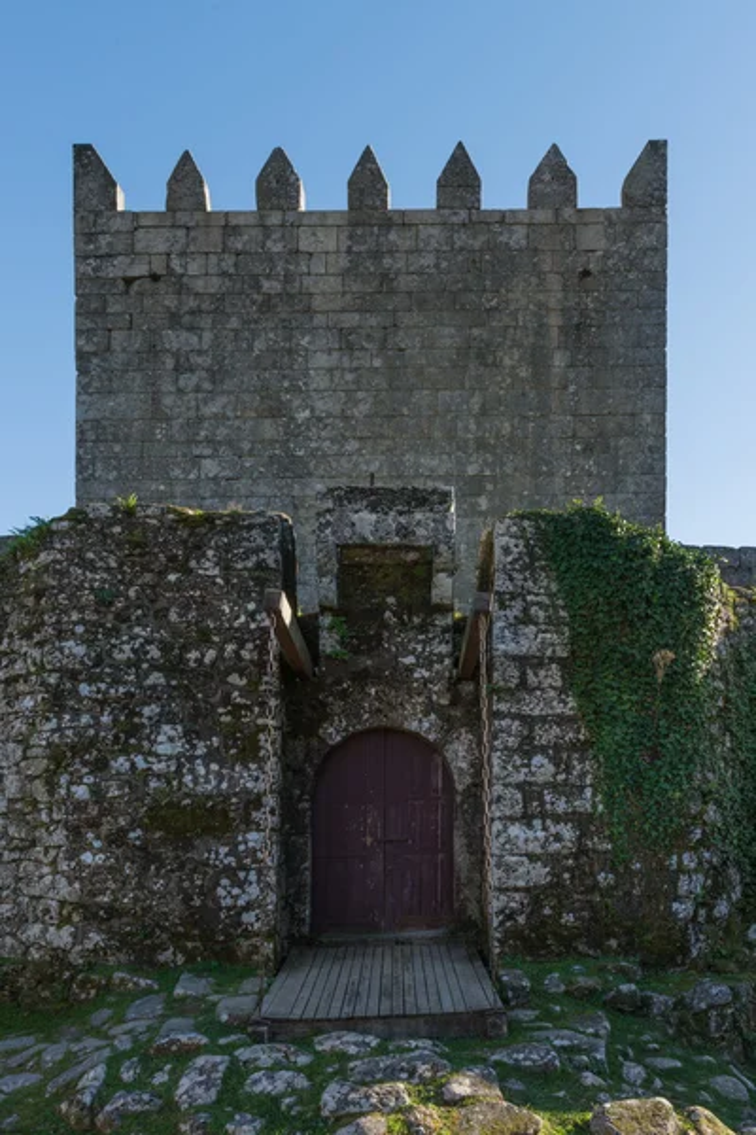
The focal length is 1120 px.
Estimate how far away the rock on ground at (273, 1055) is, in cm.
559.0
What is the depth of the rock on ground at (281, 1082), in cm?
533.6
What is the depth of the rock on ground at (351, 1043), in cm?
567.6
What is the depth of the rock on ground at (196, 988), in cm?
645.7
